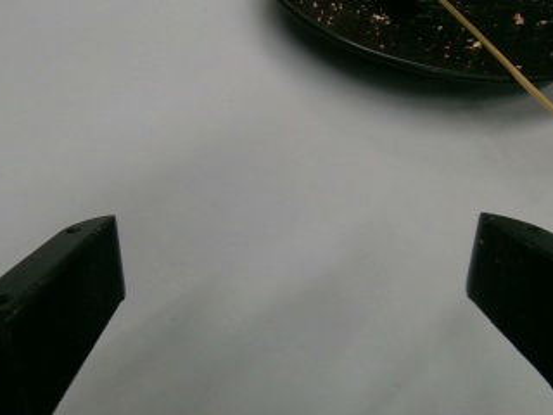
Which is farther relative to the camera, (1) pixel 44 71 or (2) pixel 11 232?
(1) pixel 44 71

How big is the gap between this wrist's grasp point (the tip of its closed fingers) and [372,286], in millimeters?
41

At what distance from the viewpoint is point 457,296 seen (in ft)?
0.44

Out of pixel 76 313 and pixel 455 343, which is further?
pixel 455 343

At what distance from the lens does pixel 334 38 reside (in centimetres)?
17.6

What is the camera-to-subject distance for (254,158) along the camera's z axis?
0.16m

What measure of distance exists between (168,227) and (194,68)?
96 mm

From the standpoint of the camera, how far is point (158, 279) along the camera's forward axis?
0.13 meters

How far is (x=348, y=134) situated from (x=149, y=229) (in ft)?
0.32

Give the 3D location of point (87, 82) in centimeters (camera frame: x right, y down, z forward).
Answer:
(-9.4, -6.2, 18.1)

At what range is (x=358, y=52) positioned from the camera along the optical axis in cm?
17.3

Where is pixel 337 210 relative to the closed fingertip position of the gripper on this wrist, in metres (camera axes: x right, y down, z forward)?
(0.021, -0.007, 0.037)

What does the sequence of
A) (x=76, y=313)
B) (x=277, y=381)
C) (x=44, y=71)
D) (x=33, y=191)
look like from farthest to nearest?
(x=44, y=71) > (x=33, y=191) > (x=277, y=381) > (x=76, y=313)

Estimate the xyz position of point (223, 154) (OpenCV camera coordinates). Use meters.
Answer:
(-0.023, -0.023, 0.161)

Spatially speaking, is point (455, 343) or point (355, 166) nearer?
point (455, 343)

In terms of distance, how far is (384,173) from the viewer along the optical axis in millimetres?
163

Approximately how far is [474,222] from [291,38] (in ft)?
0.45

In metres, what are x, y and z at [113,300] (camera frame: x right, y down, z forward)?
(-0.039, 0.022, 0.086)

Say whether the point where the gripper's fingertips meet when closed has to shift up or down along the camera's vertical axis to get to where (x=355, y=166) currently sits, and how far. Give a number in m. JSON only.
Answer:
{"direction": "up", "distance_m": 0.025}

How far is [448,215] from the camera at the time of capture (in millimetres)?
154

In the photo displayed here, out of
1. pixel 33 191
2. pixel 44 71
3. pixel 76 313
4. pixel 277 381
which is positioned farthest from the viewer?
pixel 44 71

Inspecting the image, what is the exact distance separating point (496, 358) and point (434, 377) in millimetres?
23

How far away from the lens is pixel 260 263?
0.13 meters

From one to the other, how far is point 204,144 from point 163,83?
0.05 meters

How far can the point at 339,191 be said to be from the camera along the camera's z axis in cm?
15.5

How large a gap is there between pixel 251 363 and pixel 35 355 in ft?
0.23

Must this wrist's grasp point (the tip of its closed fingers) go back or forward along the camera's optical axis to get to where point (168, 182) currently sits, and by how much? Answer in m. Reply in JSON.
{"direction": "forward", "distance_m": 0.037}
